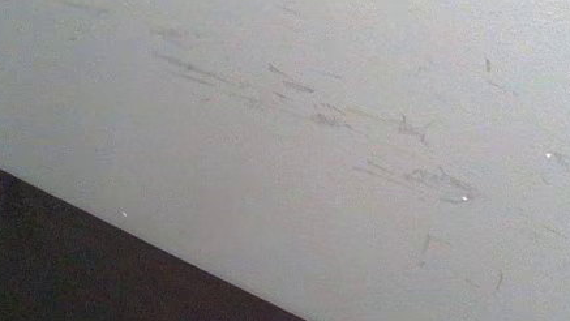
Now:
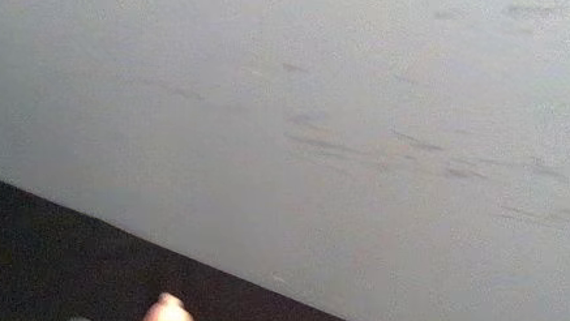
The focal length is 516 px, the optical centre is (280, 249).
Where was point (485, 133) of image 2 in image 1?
[359, 82]
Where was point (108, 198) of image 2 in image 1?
out of view
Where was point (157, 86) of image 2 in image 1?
out of view
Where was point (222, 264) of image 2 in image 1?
[59, 190]
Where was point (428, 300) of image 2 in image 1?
[280, 250]
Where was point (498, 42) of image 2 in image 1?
out of view
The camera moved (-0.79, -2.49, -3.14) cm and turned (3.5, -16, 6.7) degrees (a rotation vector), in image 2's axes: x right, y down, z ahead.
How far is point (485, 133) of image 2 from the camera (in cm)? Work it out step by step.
Same point in image 1: (359, 82)
Lens distortion: small
With the camera's turn undone = (359, 82) rotated by (-3.5, 16, -6.7) degrees = (493, 87)
Disparity in y = 87 − 133 = -46 px
Pixels from centre = 87 − 249 = -162 px
Depth = (focal length × move down − pixels from centre × move ahead) / disparity = (516 × (-2.49) − (-162) × (-3.14)) / (-46) = (-1284.84 − 508.68) / (-46) = -1793.52 / (-46) = 39.0 cm
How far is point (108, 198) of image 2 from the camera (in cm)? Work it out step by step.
Same point in image 1: out of view, so can't triangulate
Estimated depth ≈ 61.5 cm
